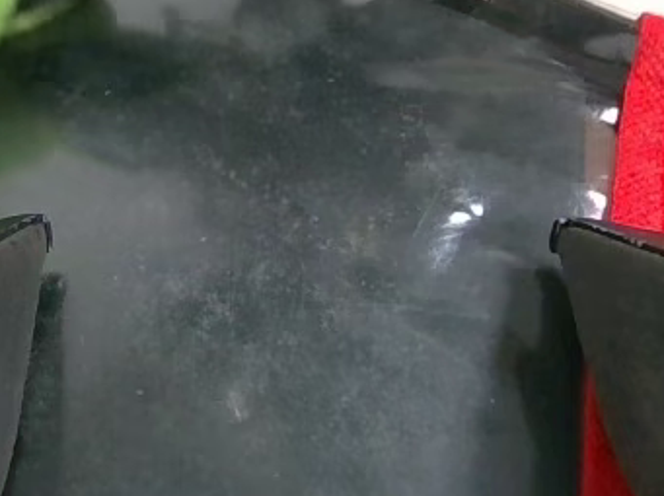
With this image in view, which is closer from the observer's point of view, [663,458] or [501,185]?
[663,458]

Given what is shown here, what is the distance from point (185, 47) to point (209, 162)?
0.030 meters

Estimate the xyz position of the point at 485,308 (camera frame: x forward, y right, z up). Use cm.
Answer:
(11.4, 2.2, -0.8)

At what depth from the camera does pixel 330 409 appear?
0.103 m

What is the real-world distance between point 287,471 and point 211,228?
0.038 metres

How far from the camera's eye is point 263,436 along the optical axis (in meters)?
0.100

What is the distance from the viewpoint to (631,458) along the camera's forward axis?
3.51 inches

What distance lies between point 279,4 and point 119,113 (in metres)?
0.041

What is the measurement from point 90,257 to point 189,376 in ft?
0.083

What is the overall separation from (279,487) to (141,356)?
25 mm

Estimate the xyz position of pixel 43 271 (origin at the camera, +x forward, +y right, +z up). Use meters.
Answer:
(0.110, -0.043, -0.004)

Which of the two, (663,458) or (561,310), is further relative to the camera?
(561,310)

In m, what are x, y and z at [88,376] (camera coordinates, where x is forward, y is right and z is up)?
(0.102, -0.033, -0.017)

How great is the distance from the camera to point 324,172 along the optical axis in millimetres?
125

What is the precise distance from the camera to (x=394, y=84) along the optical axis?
13.8cm

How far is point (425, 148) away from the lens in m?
0.130

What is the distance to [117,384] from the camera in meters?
0.101

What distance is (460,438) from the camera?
0.335 ft

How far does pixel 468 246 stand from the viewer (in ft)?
0.394

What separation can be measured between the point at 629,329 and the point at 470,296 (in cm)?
2.9

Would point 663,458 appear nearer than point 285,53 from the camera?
Yes
